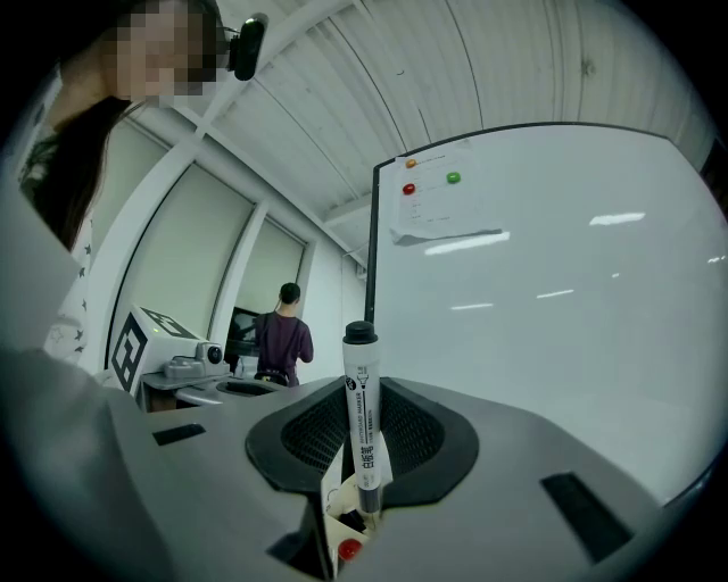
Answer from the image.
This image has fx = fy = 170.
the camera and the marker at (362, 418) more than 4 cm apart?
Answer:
Yes
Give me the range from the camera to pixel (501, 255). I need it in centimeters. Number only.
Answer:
21.5
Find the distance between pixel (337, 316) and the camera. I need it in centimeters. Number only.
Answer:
239.6
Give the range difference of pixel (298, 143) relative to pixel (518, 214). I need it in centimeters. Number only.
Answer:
105.2
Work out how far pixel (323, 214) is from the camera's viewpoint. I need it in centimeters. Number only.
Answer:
202.5
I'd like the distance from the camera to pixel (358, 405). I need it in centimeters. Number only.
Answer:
8.2
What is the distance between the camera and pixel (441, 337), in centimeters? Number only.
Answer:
22.8
